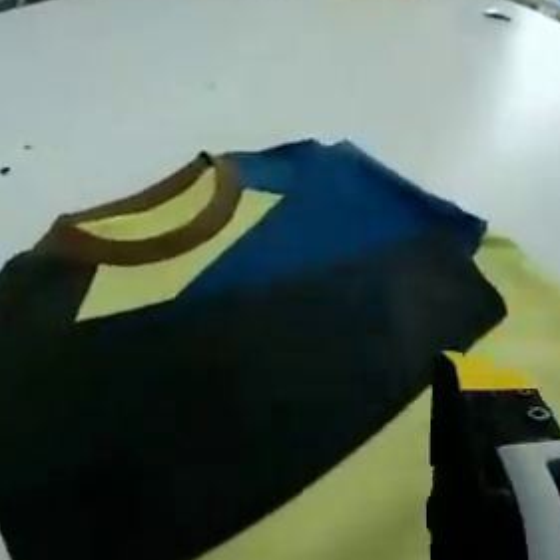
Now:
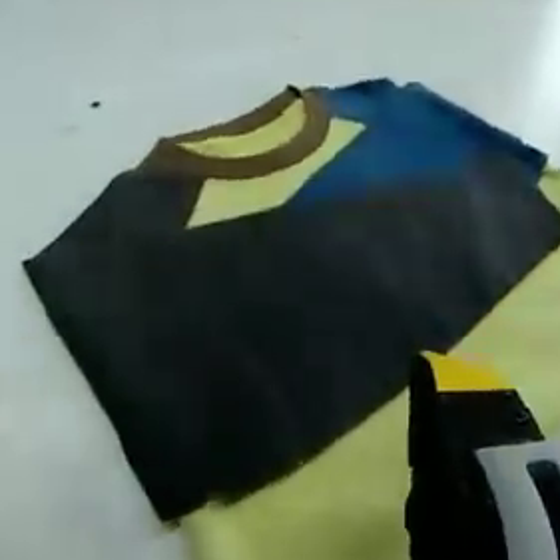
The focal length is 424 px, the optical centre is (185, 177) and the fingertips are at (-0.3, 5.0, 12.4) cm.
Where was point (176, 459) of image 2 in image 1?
[56, 551]
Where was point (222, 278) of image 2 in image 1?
[113, 374]
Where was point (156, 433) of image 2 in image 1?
[33, 528]
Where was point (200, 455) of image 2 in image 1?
[84, 546]
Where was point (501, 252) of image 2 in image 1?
[426, 339]
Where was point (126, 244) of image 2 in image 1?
[14, 337]
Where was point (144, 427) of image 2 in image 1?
[23, 521]
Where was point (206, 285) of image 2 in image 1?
[89, 385]
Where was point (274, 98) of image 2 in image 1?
[185, 166]
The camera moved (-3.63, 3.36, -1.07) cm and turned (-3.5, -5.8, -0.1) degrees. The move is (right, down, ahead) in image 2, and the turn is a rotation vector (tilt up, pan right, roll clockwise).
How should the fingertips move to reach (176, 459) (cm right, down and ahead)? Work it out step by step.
Same point in image 1: (56, 551)
Lens distortion: too large to triangulate
Depth by eye ~ 13.1 cm
Right of the camera ~ -0.3 cm
Down from the camera ~ 10.4 cm
From the fingertips = (right, down, depth) - fingertips = (-0.3, 10.4, 13.1) - (-0.3, 5.0, 12.4) = (0.0, 5.4, 0.7) cm
If I closed now, would that point be between the fingertips? no
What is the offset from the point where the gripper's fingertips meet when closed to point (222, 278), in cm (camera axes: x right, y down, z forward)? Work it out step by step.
Same point in image 1: (113, 374)
Lens distortion: too large to triangulate
Depth by eye ~ 19.9 cm
Right of the camera = (x - centre x) * depth / focal length = (222 - 185) * 19.9 / 424 = 1.7 cm
Down from the camera = (y - centre y) * depth / focal length = (278 - 177) * 19.9 / 424 = 4.7 cm
From the fingertips = (right, down, depth) - fingertips = (1.7, 4.7, 19.9) - (-0.3, 5.0, 12.4) = (2.0, -0.3, 7.5) cm
If I closed now, would that point be between the fingertips? no
